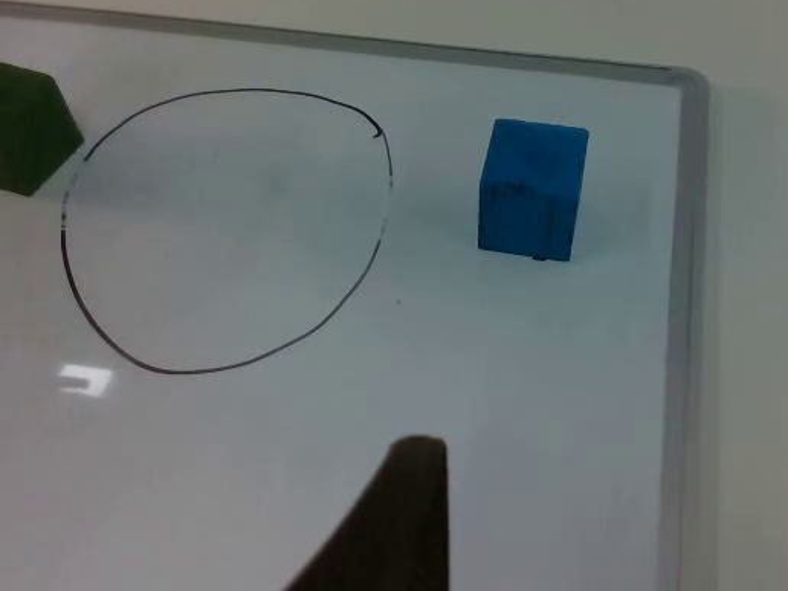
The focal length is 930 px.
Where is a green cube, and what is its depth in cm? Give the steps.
Pixel: (38, 132)
Opposite edges: (41, 74), (41, 184)
Size in pixels = 184 − 74 = 110 px
True size ≈ 6.2 cm
Depth = focal length × true size ÷ size in pixels = 930 × 6.2 ÷ 110 = 52.4 cm
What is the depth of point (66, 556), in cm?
38.8
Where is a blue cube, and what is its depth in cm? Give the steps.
Pixel: (535, 159)
Opposite edges: (520, 253), (539, 125)
Size in pixels = √((539 − 520)² + (253 − 125)²) = 129 px
True size ≈ 6.8 cm
Depth = focal length × true size ÷ size in pixels = 930 × 6.8 ÷ 129 = 49.0 cm
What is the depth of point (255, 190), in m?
0.53
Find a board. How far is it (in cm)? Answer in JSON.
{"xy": [229, 217], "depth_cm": 51.3}
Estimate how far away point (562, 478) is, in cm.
41.0
